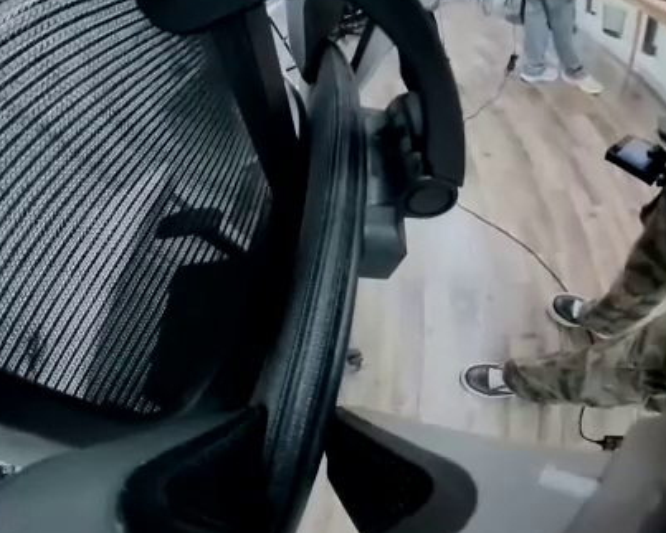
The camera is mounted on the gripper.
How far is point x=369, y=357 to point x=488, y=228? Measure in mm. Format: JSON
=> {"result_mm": 716}
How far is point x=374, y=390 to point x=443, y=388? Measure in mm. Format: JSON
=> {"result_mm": 244}
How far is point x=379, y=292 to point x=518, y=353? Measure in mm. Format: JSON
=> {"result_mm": 559}
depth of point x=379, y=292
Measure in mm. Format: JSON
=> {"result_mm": 1025}
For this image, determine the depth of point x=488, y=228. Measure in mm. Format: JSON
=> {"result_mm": 981}
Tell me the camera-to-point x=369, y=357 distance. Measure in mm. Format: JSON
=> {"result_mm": 915}
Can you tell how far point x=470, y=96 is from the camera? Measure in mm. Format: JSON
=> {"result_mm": 1362}
